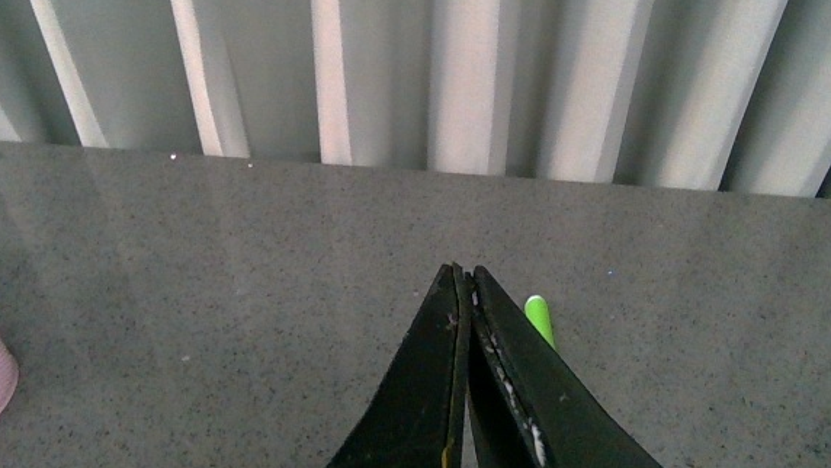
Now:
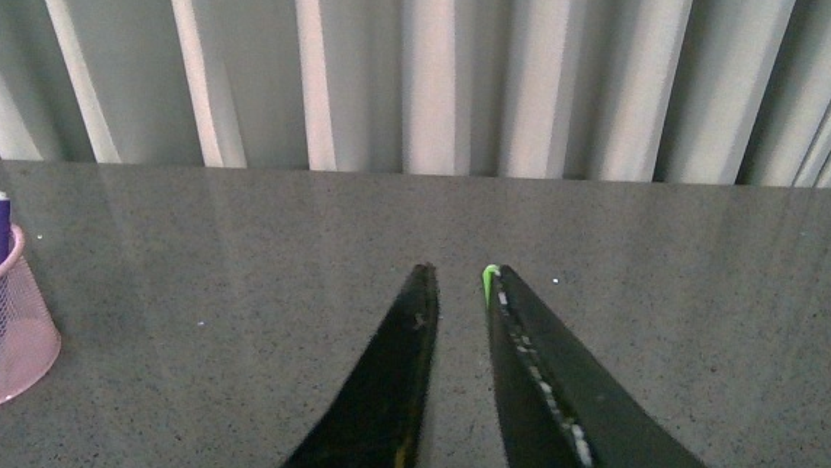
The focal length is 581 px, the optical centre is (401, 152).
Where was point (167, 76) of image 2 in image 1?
[161, 51]
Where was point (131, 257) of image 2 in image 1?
[110, 267]
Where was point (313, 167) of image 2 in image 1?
[325, 160]
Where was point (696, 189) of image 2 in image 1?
[772, 202]
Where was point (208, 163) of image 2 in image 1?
[206, 150]
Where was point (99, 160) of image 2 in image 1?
[84, 143]
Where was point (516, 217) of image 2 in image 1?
[561, 231]
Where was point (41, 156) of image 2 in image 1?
[19, 137]
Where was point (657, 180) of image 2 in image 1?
[724, 189]
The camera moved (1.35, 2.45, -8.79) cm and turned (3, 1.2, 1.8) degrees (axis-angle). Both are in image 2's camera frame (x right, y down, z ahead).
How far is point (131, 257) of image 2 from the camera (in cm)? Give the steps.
Match in image 1: (110, 267)
Lens distortion: small
Without the rotation = (110, 267) rotated by (-3, -1.2, -1.8) degrees = (95, 310)
Shift in y = 310 - 257 = 53 px
Pixels from centre = 310 - 152 = 158 px
Depth = (focal length * move down - pixels from centre * move ahead) / shift = (581 * 2.45 - 158 * (-8.79)) / 53 = (1423.45 - (-1388.82)) / 53 = 2812.27 / 53 = 53.1 cm
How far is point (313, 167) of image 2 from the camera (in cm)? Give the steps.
Match in image 1: (325, 160)
Lens distortion: small
Without the rotation = (325, 160) rotated by (-3, -1.2, -1.8) degrees = (313, 193)
Shift in y = 193 - 167 = 26 px
Pixels from centre = 193 - 152 = 41 px
Depth = (focal length * move down - pixels from centre * move ahead) / shift = (581 * 2.45 - 41 * (-8.79)) / 26 = (1423.45 - (-360.39)) / 26 = 1783.84 / 26 = 68.6 cm
